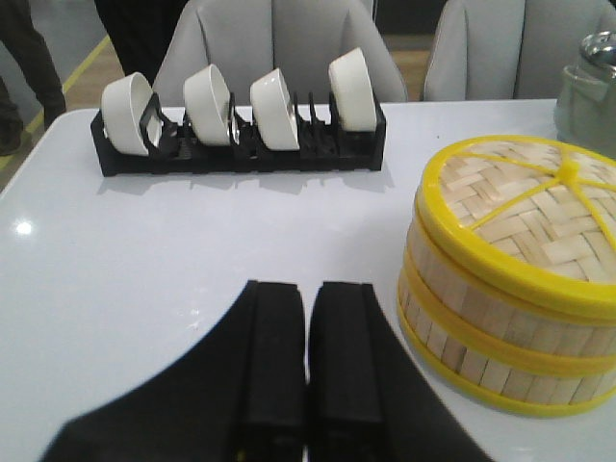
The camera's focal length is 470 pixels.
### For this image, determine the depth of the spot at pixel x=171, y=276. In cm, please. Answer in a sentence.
In this image, the depth of the spot at pixel x=171, y=276 is roughly 52.1 centimeters.

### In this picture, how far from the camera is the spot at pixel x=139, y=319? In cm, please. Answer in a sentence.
The depth of the spot at pixel x=139, y=319 is 47.2 centimeters.

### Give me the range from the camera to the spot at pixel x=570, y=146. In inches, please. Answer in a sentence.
From where the picture was taken, the spot at pixel x=570, y=146 is about 18.9 inches away.

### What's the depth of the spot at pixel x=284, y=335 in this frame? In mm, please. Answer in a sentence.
Looking through the camera, the spot at pixel x=284, y=335 is about 93 millimeters away.

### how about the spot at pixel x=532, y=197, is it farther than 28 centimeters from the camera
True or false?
true

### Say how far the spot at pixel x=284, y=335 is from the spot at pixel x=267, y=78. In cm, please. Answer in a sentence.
The actual distance between the spot at pixel x=284, y=335 and the spot at pixel x=267, y=78 is close to 61.0 centimeters.

